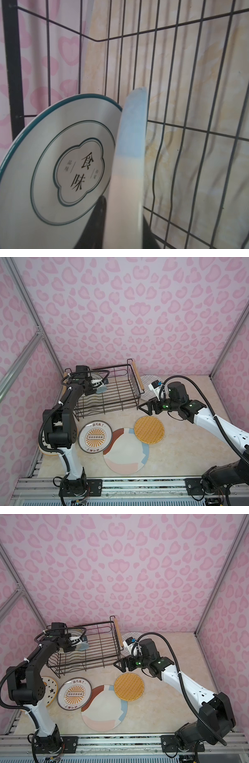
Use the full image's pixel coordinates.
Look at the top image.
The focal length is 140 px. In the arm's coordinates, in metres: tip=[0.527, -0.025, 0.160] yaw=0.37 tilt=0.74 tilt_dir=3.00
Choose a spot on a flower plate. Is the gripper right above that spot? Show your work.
Flower plate: pixel (42, 164)
Going straight down, the gripper lands at: (174, 150)
Offset right in the image ≈ -0.089 m
Offset up in the image ≈ 0.006 m (as if seen from straight overhead; perspective puts the point's pixel below the landing spot)
Image right, in the arm's axes = (cos(yaw), sin(yaw)) = (cos(0.37), sin(0.37)) = (0.932, 0.362)
Image up, in the arm's axes = (-sin(yaw), cos(yaw)) = (-0.362, 0.932)
Move = offset right × image right + offset up × image up = -0.089 × (0.932, 0.362) + 0.006 × (-0.362, 0.932) = (-0.085, -0.027) m
Target = tip + move = (0.527, -0.025) + (-0.085, -0.027) = (0.442, -0.052) m
Distance to move = √((-0.085)² + (-0.027)²) = 0.089 m
Lined up (within 0.02 m)? 0.089 ≥ 0.02, so no
